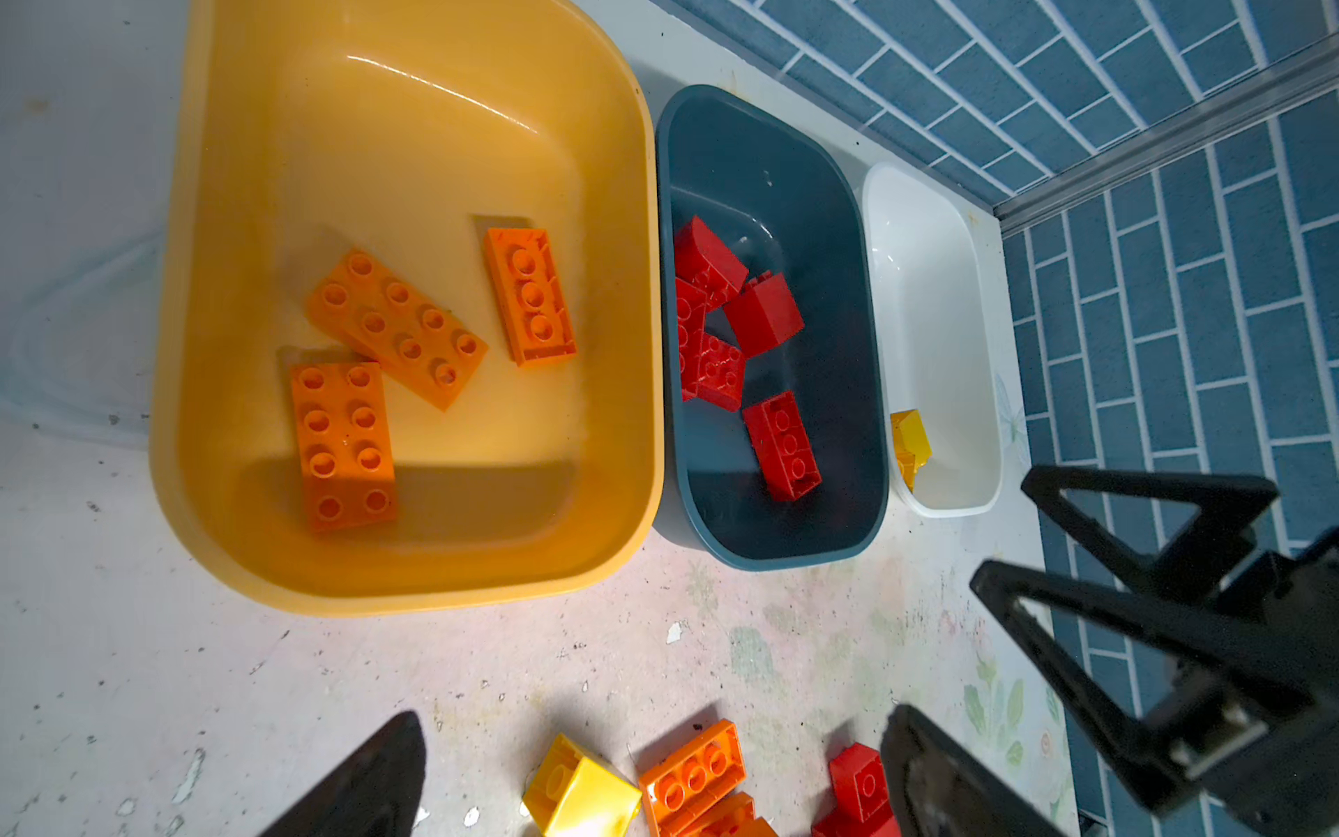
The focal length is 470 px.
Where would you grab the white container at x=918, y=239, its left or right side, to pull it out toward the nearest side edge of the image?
right
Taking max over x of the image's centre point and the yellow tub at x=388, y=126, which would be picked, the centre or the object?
the centre
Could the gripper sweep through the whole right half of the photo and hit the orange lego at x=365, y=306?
no
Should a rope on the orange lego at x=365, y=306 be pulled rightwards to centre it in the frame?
yes
